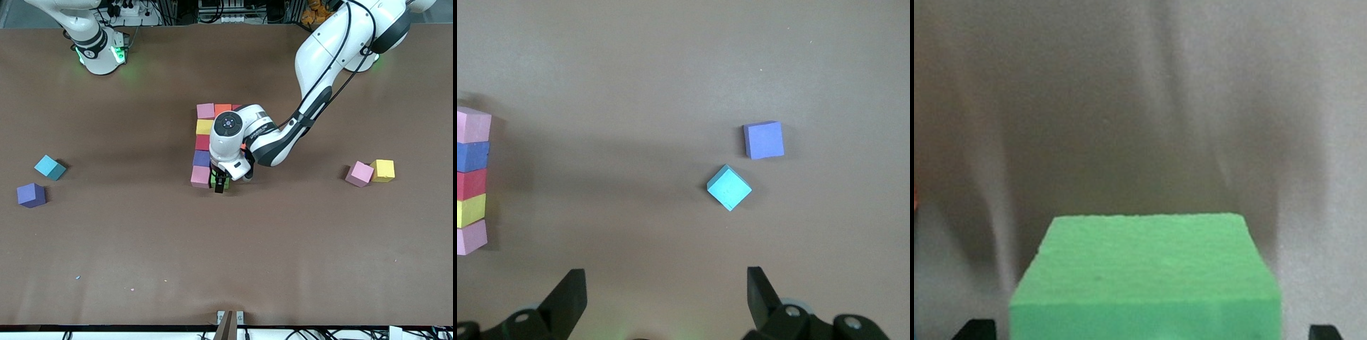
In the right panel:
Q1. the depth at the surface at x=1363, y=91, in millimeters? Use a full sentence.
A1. From the lens, the surface at x=1363, y=91 is about 158 mm away.

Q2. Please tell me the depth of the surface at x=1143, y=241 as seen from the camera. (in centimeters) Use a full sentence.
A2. The z-distance from the camera to the surface at x=1143, y=241 is 14.6 cm.

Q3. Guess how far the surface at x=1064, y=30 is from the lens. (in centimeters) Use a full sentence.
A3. The surface at x=1064, y=30 has a depth from the camera of 15.5 cm.

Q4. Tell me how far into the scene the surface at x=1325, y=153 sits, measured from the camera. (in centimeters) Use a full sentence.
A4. In camera coordinates, the surface at x=1325, y=153 has a depth of 16.3 cm.

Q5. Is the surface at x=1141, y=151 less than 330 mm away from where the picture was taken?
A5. Yes.

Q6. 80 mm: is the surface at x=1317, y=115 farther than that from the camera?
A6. Yes.

